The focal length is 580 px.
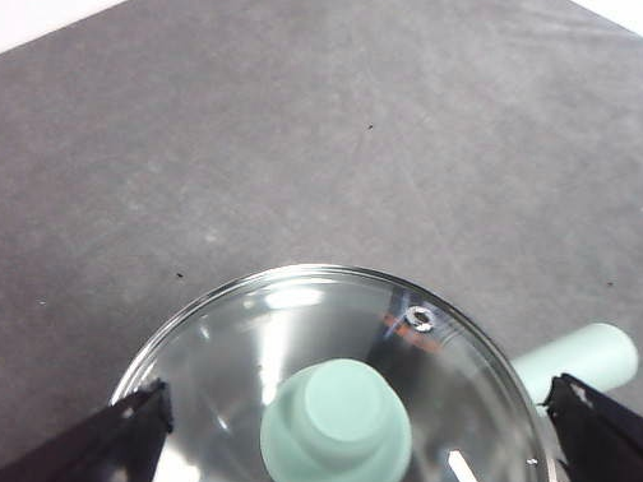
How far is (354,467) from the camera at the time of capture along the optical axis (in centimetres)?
17.5

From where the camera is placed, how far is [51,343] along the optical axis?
1.228 ft

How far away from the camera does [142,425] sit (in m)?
0.110

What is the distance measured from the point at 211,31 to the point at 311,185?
22.2 cm

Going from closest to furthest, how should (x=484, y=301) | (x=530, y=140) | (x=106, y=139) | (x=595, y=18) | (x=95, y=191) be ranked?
1. (x=484, y=301)
2. (x=95, y=191)
3. (x=106, y=139)
4. (x=530, y=140)
5. (x=595, y=18)

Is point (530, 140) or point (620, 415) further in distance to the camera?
point (530, 140)

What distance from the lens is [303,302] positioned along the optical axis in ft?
0.778

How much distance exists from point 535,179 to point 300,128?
214mm

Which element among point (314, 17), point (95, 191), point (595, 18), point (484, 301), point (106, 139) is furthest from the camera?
point (595, 18)

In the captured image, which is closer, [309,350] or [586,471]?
[586,471]

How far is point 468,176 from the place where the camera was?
50.2 centimetres

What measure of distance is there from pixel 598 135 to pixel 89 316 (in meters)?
0.477

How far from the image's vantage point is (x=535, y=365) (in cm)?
26.3

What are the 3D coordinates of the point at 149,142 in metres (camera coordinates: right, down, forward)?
(-0.140, -0.081, 0.489)

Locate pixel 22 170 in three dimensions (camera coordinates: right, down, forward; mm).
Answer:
(-226, -53, 460)

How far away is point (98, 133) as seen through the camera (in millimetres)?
490

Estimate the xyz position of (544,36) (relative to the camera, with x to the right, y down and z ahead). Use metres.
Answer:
(0.254, -0.234, 0.654)

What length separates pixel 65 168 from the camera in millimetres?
464

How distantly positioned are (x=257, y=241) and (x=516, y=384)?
0.827 ft

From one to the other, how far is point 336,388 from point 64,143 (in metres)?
0.388

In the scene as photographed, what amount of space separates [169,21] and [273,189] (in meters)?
0.242

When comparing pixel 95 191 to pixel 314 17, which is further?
pixel 314 17

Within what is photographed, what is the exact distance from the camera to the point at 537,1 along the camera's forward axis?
69.9 cm
